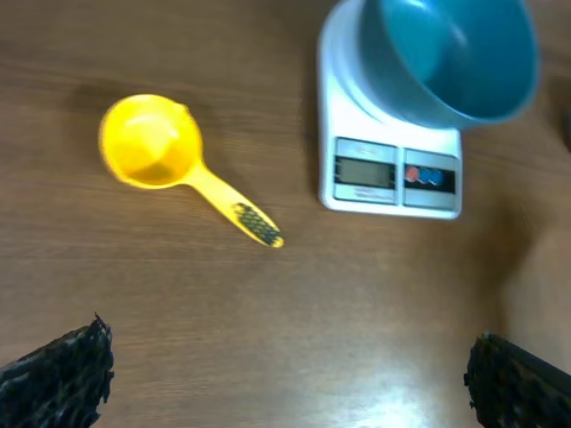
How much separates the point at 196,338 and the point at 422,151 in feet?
0.862

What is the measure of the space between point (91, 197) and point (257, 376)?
17.9 centimetres

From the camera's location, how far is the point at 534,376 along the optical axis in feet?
0.240

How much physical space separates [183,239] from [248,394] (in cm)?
12.6

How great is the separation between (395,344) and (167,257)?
21.3cm

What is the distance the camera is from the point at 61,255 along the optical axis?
26.2 cm

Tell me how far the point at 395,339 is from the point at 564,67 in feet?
1.549

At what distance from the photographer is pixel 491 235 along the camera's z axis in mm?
414

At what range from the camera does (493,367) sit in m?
0.087

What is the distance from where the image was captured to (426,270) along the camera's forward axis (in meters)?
0.372

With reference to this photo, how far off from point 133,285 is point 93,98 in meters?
0.142

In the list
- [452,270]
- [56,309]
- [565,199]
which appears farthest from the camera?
[565,199]

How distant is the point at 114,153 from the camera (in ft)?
0.885

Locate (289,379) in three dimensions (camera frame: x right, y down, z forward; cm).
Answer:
(0.3, 13.1, 30.4)

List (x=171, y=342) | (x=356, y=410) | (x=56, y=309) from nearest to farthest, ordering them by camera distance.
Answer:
(x=56, y=309) → (x=171, y=342) → (x=356, y=410)

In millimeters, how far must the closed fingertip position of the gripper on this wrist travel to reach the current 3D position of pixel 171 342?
209

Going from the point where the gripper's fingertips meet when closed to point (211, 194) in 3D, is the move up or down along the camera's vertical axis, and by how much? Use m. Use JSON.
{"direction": "up", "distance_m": 0.049}

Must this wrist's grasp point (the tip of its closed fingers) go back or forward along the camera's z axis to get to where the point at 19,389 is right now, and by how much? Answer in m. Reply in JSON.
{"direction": "back", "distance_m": 0.029}

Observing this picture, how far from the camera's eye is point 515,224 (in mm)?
431

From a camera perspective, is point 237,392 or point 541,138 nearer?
point 237,392

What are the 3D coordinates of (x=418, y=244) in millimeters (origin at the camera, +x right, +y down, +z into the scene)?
(130, 30, 374)

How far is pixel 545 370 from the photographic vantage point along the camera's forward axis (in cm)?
7.2

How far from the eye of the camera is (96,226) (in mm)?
274

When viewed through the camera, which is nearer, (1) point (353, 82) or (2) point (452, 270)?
(1) point (353, 82)

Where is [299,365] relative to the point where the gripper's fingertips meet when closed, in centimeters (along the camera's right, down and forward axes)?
(0.9, 8.8, 21.4)

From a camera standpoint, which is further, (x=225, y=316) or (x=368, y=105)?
(x=368, y=105)

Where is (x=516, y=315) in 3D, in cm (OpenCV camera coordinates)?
(25.0, 11.0, 40.7)
